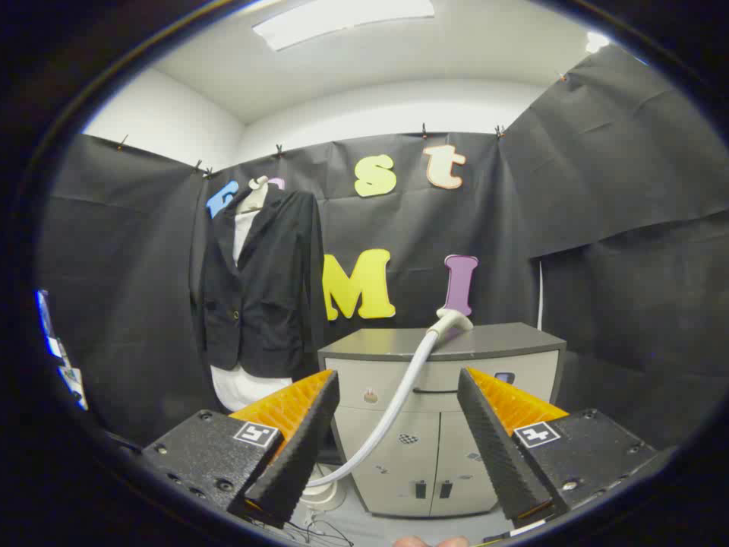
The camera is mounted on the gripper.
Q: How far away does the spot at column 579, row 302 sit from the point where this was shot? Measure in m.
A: 0.558
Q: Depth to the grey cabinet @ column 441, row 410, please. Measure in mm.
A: 433
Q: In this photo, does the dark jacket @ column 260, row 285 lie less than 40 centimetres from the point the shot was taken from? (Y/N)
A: N.
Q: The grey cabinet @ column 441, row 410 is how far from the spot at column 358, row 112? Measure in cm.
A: 159.1
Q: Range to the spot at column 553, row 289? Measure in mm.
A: 689
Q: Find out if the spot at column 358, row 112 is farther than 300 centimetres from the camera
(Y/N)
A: N.
